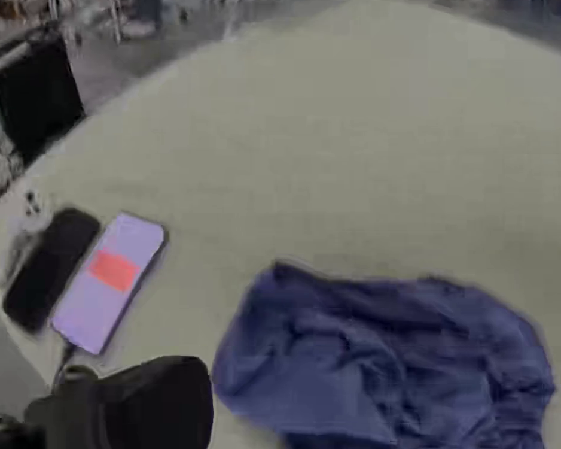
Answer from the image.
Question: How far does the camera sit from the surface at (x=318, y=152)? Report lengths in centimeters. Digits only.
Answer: 47

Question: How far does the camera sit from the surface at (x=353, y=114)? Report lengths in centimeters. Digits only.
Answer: 53

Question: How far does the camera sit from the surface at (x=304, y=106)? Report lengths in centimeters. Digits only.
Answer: 54

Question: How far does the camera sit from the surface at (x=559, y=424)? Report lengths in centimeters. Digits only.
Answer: 22

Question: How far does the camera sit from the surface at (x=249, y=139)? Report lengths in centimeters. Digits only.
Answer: 49

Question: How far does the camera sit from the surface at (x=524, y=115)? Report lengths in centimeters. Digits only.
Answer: 54

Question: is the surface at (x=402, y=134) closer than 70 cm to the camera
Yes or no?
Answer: yes

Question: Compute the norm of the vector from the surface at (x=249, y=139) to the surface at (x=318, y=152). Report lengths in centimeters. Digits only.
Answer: 10

